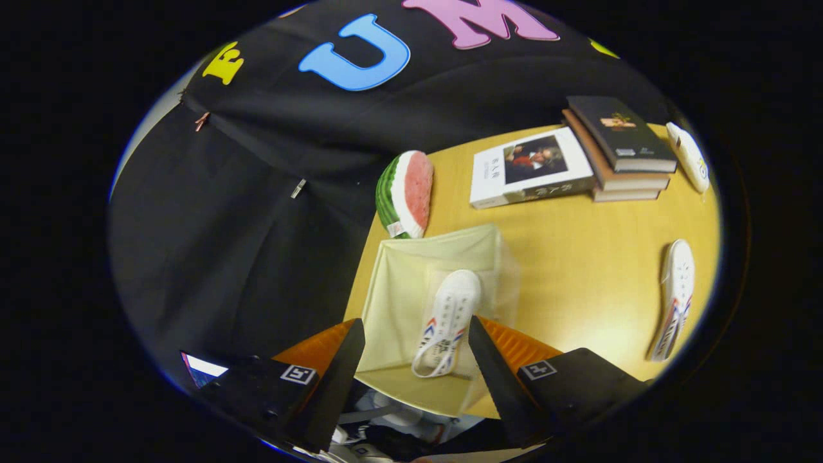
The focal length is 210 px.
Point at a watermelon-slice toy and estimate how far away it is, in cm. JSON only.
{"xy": [406, 193], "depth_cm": 48.8}
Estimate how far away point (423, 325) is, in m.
0.43
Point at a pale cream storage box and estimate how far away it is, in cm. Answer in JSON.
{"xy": [402, 283], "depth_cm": 39.5}
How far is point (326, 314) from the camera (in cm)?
92.8
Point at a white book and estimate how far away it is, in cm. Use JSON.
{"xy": [530, 167], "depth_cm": 36.0}
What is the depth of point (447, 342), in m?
0.35
